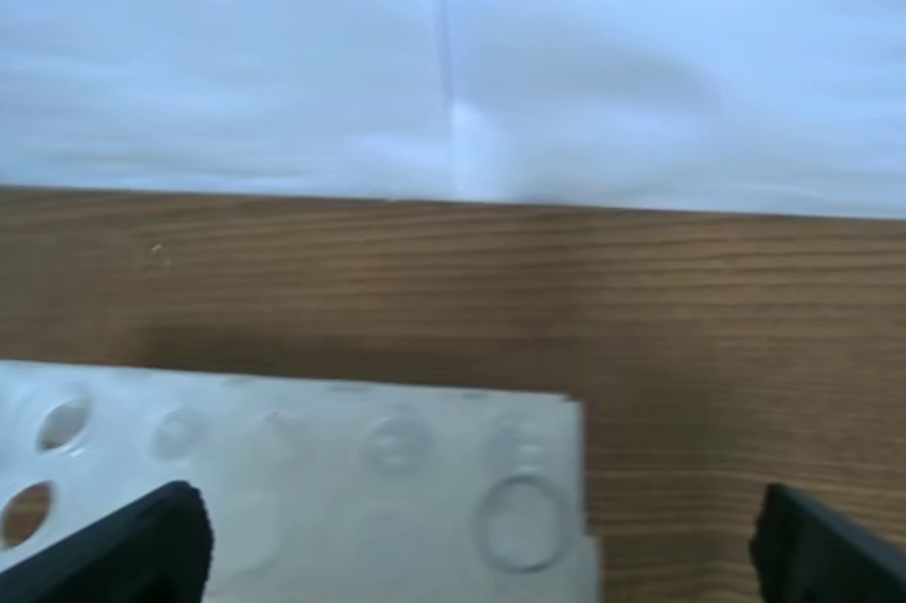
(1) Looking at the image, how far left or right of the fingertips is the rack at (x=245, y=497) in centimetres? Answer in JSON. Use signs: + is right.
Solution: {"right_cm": -6.1}
